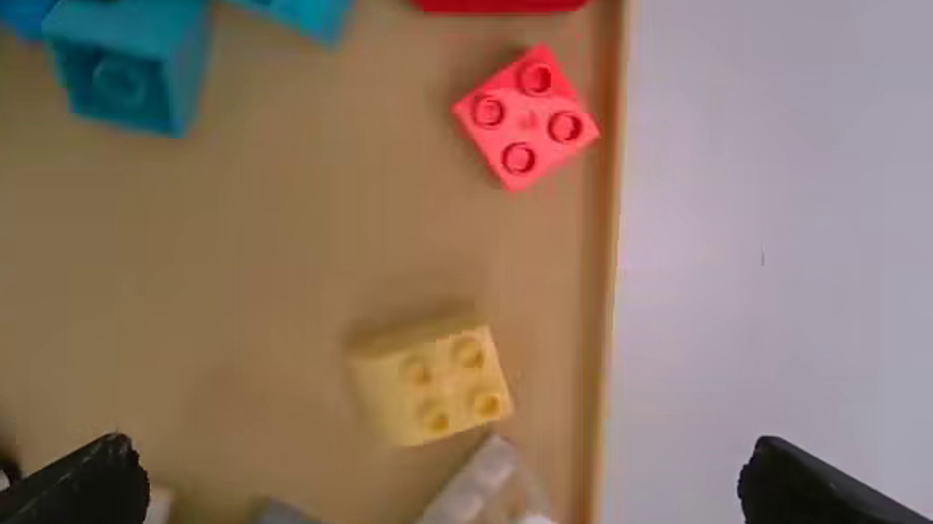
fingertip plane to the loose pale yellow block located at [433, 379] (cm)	8.7
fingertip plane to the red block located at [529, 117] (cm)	10.9
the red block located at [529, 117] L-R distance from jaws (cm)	right by 2.6
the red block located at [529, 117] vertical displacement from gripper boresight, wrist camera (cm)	up by 2.7
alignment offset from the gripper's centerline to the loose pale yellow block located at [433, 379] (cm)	left by 0.2 and down by 5.1
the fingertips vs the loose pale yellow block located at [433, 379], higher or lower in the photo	lower
